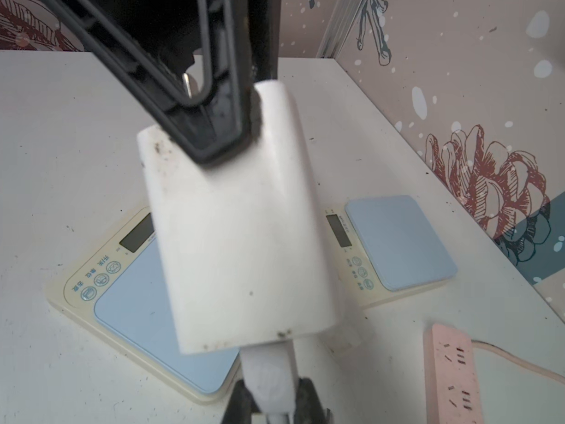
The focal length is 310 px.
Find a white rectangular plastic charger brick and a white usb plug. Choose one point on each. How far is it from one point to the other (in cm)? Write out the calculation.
White rectangular plastic charger brick: at (237, 241), depth ≈ 7.6 cm
White usb plug: at (268, 373), depth ≈ 8.5 cm
Offset in the image plane ≈ 3.5 cm
Depth offset = 8.5 - 7.6 = 0.9 cm
Total distance = √(offset in the image plane² + depth offset²) = √(3.5² + 0.9²) = 3.6 cm
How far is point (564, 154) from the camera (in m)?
0.47
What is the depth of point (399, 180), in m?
0.54
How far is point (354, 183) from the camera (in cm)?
50.1
